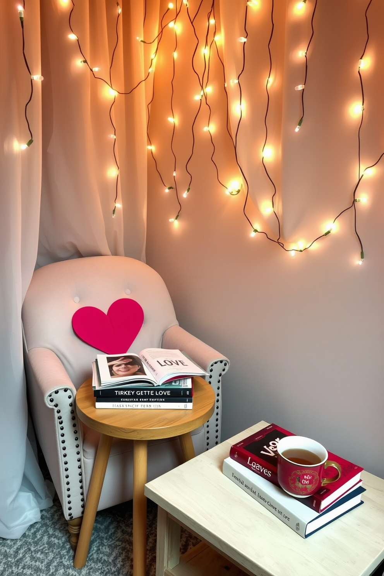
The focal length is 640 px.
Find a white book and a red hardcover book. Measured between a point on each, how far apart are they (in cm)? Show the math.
White book: at (288, 502), depth ≈ 115.5 cm
Red hardcover book: at (267, 465), depth ≈ 121.5 cm
Offset in the image plane ≈ 5.9 cm
Depth offset = 121.5 - 115.5 = 6.0 cm
Straight-line distance = √(offset in the image plane² + depth offset²) = √(5.9² + 6.0²) = 8.4 cm
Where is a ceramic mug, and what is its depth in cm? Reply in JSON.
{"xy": [303, 466], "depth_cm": 112.6}
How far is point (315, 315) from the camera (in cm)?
148.2
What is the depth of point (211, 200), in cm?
171.2
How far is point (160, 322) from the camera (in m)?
1.753
